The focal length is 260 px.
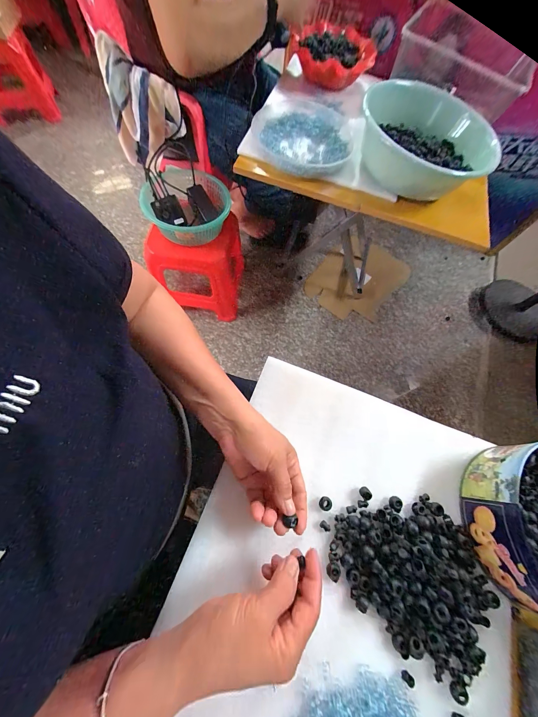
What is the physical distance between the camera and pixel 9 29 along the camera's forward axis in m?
1.11

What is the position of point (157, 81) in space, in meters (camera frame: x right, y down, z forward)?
(-0.297, -0.737, 0.695)

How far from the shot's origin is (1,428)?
13.0cm

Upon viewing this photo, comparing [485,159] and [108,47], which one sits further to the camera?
[108,47]

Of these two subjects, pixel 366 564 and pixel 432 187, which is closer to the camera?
pixel 366 564

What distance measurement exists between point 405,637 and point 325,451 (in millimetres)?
196

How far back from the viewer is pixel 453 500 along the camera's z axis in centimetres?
34.0

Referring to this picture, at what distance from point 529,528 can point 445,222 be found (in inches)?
27.07

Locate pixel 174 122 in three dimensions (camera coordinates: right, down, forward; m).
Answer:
(-0.275, -0.686, 0.758)

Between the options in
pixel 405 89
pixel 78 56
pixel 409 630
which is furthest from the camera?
pixel 78 56

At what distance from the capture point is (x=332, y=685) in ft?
0.85

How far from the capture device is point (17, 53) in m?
1.19

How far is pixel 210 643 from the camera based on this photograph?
0.21 meters

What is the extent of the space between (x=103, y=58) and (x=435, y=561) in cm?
121.7

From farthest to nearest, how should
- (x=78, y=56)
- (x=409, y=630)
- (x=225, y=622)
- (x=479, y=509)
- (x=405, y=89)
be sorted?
(x=78, y=56) > (x=405, y=89) > (x=479, y=509) > (x=409, y=630) > (x=225, y=622)

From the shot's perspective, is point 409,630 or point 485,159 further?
point 485,159

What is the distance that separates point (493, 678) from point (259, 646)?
273 mm

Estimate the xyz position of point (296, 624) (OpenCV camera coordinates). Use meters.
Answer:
(0.023, 0.224, 0.219)

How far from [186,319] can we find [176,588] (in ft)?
0.99

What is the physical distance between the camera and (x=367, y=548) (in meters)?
0.30

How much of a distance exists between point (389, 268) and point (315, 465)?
1312 mm

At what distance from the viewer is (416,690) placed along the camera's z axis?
0.874ft

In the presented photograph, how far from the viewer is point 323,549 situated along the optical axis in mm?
307
